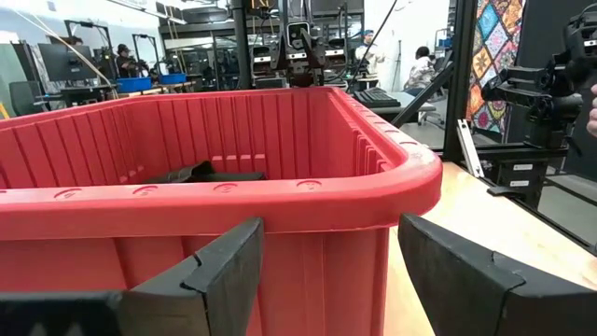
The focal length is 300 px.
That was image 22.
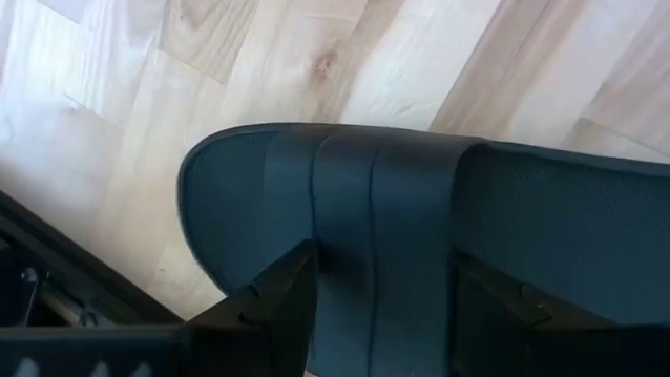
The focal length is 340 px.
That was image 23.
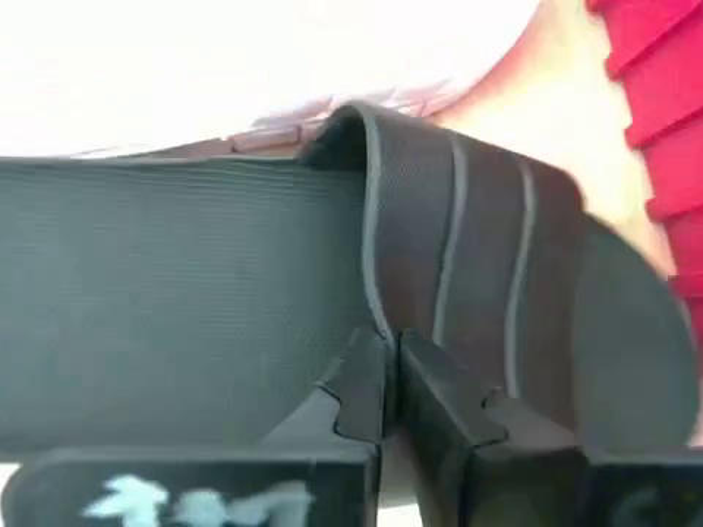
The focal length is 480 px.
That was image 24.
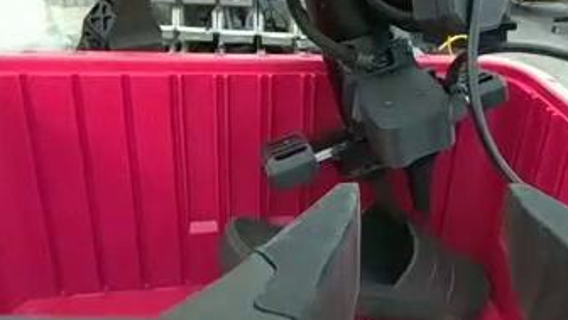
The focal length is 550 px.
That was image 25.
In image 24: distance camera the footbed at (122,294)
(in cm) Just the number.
16

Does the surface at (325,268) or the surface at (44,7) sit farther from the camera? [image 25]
surface at (44,7)

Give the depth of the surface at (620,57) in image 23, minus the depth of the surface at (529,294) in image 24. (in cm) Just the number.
-5

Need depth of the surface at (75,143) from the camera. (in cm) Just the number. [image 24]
17

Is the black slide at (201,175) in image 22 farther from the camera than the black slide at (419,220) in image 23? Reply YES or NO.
YES.

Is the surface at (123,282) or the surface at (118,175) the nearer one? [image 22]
surface at (123,282)

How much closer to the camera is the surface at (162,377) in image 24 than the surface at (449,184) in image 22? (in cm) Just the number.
46

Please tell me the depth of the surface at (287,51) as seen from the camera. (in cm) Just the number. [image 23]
15

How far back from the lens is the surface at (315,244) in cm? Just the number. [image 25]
8

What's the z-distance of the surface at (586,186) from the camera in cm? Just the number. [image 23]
11

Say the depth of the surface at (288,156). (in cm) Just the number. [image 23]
12

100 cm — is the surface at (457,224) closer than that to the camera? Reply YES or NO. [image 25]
YES.

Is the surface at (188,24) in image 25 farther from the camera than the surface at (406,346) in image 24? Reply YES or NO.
YES.

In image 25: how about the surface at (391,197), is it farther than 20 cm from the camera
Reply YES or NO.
YES.

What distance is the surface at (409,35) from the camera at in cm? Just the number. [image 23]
14

